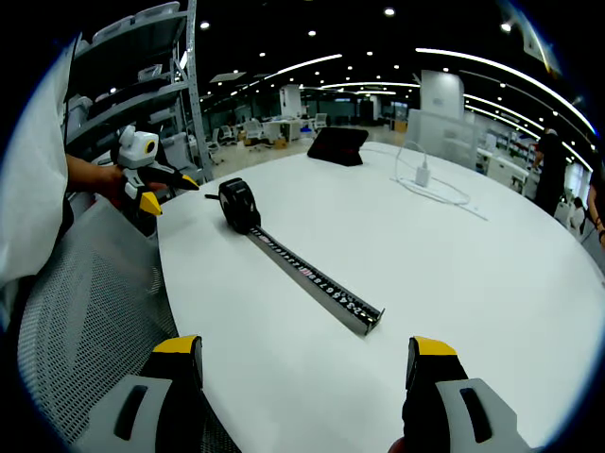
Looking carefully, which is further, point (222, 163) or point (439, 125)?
point (222, 163)

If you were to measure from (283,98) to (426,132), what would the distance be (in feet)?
17.005

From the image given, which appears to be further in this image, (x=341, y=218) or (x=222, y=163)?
(x=222, y=163)

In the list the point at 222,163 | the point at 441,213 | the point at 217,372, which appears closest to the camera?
the point at 217,372

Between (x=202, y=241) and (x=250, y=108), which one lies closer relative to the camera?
(x=202, y=241)

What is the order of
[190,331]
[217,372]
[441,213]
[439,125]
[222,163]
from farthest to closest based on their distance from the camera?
[222,163], [439,125], [441,213], [190,331], [217,372]

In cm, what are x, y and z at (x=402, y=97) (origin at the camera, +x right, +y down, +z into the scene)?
(273.2, -400.5, 405.8)

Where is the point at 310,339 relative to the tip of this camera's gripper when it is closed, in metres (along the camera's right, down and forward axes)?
(0.002, 0.036, 0.054)

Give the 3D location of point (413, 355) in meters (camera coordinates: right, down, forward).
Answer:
(0.059, 0.063, 0.084)

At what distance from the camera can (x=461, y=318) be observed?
0.555 feet

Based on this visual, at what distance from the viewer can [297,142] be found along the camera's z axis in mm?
4139

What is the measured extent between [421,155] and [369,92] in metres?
5.682

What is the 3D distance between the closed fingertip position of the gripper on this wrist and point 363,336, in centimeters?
8.2

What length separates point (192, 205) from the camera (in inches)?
18.12

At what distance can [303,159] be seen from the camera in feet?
2.238

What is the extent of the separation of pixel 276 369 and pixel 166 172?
384mm

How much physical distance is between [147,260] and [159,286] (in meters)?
0.064

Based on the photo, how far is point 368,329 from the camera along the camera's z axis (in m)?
0.171

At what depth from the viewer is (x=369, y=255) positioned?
271mm

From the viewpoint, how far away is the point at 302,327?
7.52 inches

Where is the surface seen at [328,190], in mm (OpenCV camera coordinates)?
(55, -117, 454)

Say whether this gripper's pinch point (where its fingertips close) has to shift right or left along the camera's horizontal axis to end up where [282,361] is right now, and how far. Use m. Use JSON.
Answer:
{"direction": "left", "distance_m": 0.025}

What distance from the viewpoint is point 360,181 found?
0.490 meters

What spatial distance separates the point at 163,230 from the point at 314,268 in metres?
0.364

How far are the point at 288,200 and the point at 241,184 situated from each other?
0.437ft

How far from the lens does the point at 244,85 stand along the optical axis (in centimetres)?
437.4

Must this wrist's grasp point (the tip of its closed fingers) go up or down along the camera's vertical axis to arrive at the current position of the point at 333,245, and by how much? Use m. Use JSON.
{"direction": "up", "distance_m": 0.053}
